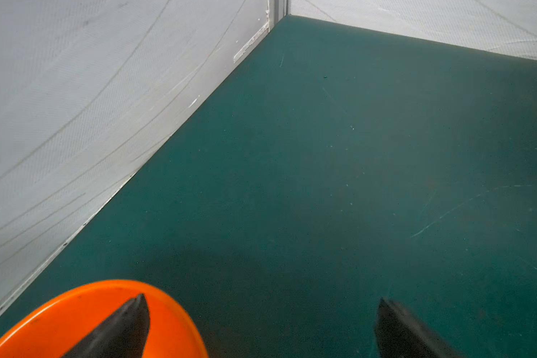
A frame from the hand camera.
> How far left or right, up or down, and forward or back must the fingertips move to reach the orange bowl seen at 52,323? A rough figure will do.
The move is 4 in to the left, 1 in down and 1 in forward.
